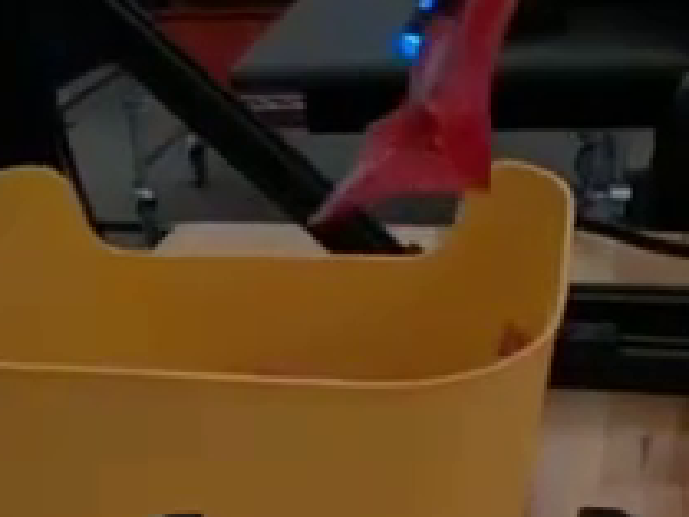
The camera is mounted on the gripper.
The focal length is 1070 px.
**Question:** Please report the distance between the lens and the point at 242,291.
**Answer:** 50 cm

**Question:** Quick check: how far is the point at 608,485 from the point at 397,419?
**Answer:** 17 cm

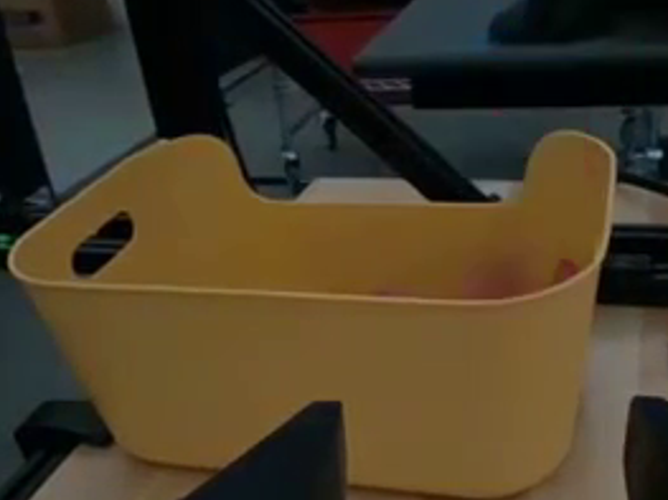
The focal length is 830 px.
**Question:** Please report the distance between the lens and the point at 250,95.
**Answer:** 339 cm

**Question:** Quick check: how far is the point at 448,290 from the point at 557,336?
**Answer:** 19 cm

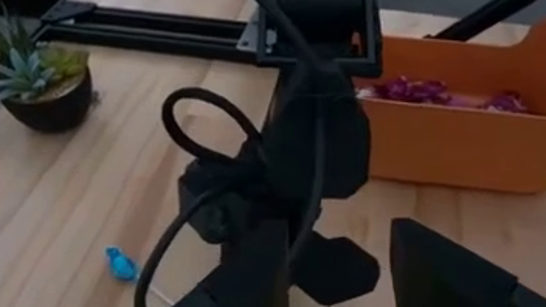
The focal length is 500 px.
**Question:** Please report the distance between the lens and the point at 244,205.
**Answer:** 33 cm

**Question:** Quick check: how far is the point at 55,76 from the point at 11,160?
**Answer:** 11 cm

